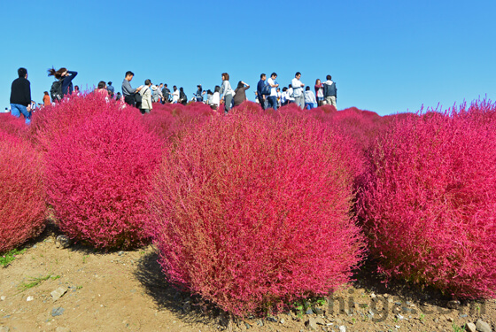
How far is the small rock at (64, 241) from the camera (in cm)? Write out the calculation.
Opposite edges: (55, 242), (71, 241)
Physical span ≈ 21.5 cm
Apparent span = sqrt((71 - 55)^2 + (242 - 241)^2) = 16 px
Focal length ≈ 320 px
Depth = focal length * physical span / apparent span = 320 * 21.5 / 16 = 430.0 cm
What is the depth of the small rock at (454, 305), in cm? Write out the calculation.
Opposite edges: (446, 304), (460, 304)
Physical span ≈ 13.0 cm
Apparent span = 460 - 446 = 14 px
Depth = focal length * physical span / apparent span = 320 * 13.0 / 14 = 297.1 cm
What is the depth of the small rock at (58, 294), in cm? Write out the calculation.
Opposite edges: (52, 298), (67, 288)
Physical span ≈ 18.4 cm
Apparent span = sqrt((67 - 52)^2 + (298 - 288)^2) = 18 px
Depth = focal length * physical span / apparent span = 320 * 18.4 / 18 = 327.1 cm
